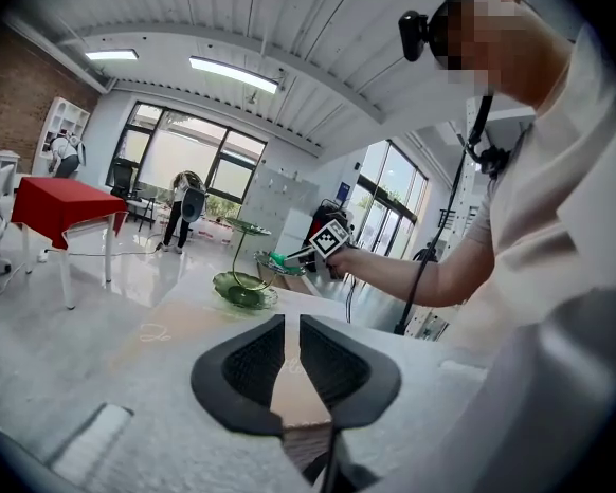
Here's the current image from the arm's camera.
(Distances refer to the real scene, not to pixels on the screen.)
The spot at pixel (240, 151) lies at a distance from the spot at pixel (426, 134) of about 5.0 m.
Measured from the camera, the spot at pixel (329, 215) is 3.3 m away.
Relative to the camera, the spot at pixel (240, 151) sits at a depth of 3.1 m.
The estimated distance from the spot at pixel (184, 221) to the spot at pixel (249, 179) is 1.8 m.
A string stretched from the spot at pixel (289, 279) to the spot at pixel (329, 215) would measure 1.6 m.
The camera sees the spot at pixel (184, 221) at a depth of 2.0 m.
